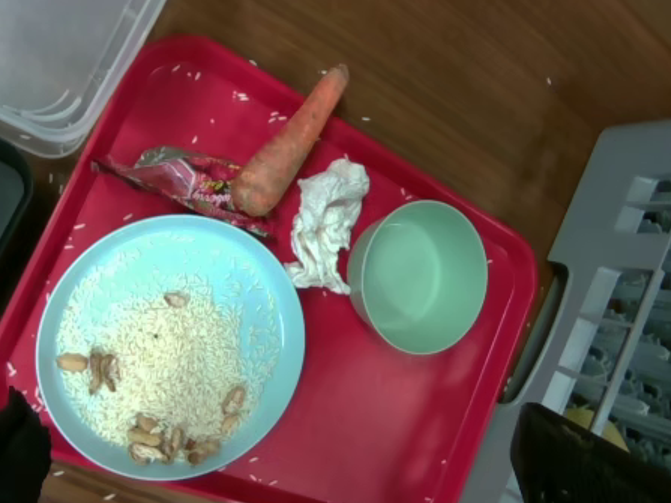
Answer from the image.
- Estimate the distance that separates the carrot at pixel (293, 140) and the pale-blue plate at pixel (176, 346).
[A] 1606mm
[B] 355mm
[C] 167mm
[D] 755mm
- C
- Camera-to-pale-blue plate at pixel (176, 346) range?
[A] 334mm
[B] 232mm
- A
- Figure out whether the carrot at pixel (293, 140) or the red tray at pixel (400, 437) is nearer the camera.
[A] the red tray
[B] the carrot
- B
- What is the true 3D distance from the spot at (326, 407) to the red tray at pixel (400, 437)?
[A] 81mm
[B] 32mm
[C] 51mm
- A
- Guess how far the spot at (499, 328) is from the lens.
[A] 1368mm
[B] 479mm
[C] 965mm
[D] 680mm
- B
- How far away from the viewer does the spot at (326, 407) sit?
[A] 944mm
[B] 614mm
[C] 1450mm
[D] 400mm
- D
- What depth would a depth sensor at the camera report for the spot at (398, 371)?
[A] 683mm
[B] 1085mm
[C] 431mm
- C
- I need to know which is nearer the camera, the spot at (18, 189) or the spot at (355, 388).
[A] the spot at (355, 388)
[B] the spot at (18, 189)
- B
